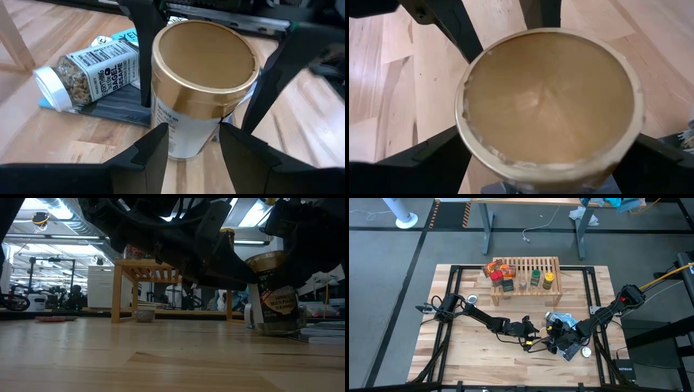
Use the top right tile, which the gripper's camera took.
Taking depth into account, what's the distance between point [377, 26] and the cap at pixel [549, 98]? [m] No need to be exact. About 0.31 m
how about the cap at pixel [549, 98], is it farther than 0.1 m from the camera
Reply YES or NO. NO
How far does point [507, 57] lie from the point of view of this shot? [m] No need to be exact. About 0.08 m
Range to point [377, 26]? [m] No need to be exact. About 0.26 m
How much is the distance from point [683, 13] to point [466, 168]? [m] No need to be exact. About 0.28 m
